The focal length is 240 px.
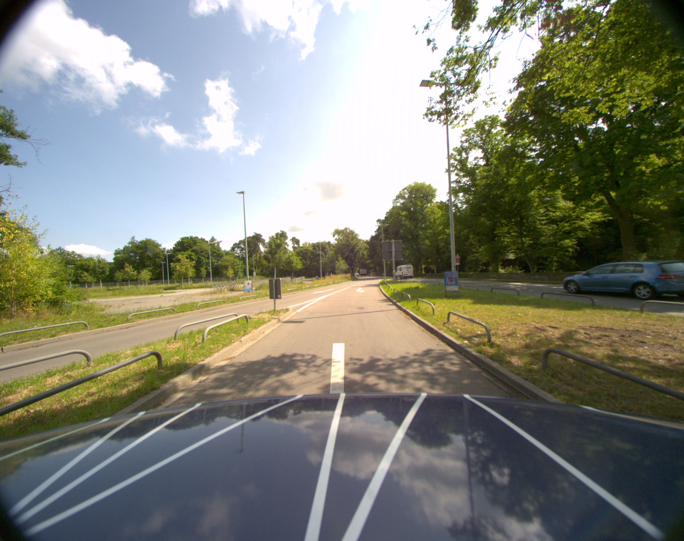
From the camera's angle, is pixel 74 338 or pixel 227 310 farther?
pixel 227 310

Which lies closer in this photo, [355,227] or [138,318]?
[138,318]

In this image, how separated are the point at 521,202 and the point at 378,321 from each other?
24.2 meters

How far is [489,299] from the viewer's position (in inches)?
410

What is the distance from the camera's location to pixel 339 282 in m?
38.6

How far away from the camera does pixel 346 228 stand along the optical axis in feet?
210

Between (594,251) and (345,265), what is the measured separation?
120 feet

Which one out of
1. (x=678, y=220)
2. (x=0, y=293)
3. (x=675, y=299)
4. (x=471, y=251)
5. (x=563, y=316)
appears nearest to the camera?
(x=563, y=316)

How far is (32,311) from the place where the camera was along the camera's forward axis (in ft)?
34.5

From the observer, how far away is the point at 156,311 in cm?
1209

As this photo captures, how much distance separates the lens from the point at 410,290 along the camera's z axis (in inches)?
617

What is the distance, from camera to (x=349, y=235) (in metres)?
63.8

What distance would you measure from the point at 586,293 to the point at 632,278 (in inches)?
73.2

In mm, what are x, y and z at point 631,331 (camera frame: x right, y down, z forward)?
(5928, 1191, 4949)

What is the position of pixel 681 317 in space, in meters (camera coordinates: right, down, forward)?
(9.66, 1.25, 6.86)

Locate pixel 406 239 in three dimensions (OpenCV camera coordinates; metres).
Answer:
(16.44, -8.63, 62.52)

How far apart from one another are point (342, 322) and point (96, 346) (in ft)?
22.4

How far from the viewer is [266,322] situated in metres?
7.71

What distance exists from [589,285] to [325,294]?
48.4ft

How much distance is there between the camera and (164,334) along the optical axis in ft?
24.5

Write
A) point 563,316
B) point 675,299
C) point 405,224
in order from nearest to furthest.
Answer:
point 563,316 → point 675,299 → point 405,224

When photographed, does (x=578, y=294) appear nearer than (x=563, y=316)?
No

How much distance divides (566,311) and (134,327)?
1449cm
